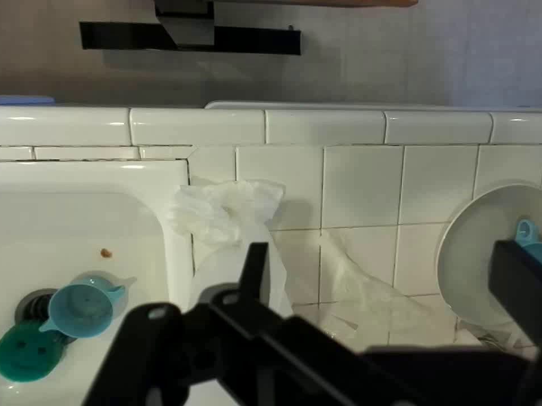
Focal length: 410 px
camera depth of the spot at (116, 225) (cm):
44.6
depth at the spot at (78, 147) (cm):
38.6
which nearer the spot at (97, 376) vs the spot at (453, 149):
spot at (97, 376)
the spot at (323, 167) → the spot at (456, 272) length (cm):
21.9
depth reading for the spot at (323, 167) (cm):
43.4
